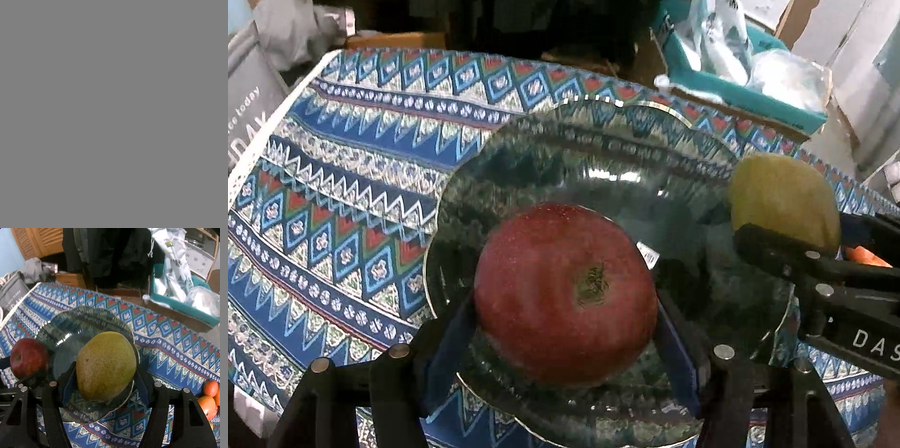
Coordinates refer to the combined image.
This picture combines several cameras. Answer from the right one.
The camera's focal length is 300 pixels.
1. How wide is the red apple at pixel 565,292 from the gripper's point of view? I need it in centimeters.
About 5.8cm, judging by the image.
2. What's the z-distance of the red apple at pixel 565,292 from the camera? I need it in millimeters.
Roughly 82mm from the viewpoint.
